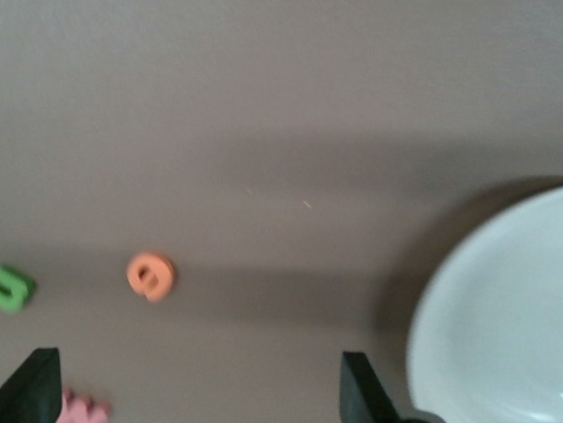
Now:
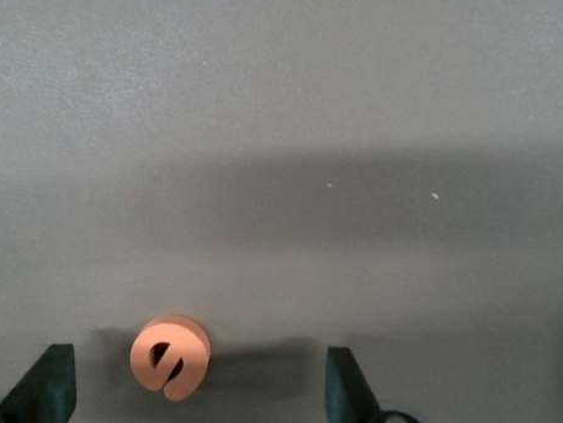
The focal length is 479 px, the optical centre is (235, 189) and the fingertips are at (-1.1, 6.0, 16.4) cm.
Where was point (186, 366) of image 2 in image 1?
[160, 283]
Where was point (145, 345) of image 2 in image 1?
[135, 266]
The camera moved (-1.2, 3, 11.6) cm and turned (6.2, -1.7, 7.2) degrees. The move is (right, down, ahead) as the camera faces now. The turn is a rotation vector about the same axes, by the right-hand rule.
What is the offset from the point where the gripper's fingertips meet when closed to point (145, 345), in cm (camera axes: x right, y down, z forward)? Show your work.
Same point in image 1: (135, 266)
Lens distortion: small, but the shift is too small to rely on once the turn is undone
Depth by eye: about 15.7 cm
Right of the camera = (x - centre x) * depth / focal length = (145 - 235) * 15.7 / 479 = -2.9 cm
Down from the camera = (y - centre y) * depth / focal length = (345 - 189) * 15.7 / 479 = 5.1 cm
From the fingertips = (right, down, depth) - fingertips = (-2.9, 5.1, 15.7) - (-1.1, 6.0, 16.4) = (-1.8, -0.9, -0.7) cm
Is that point where the fingertips would close? yes
